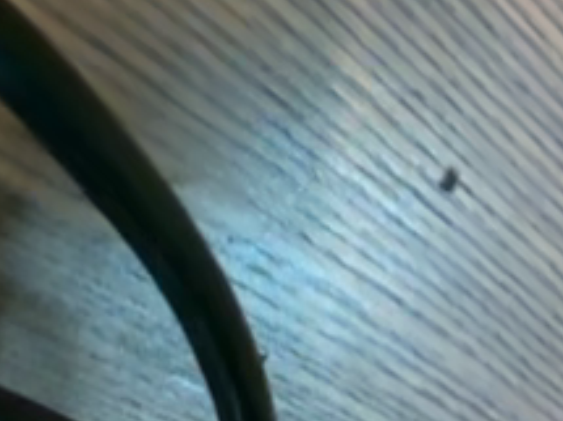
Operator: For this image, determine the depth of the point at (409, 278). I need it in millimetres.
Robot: Depth: 154 mm.
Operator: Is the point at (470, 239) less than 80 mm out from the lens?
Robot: No.
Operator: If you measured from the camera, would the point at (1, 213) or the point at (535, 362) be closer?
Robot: the point at (1, 213)
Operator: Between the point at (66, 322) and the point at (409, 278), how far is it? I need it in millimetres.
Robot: Somewhere around 62 mm.
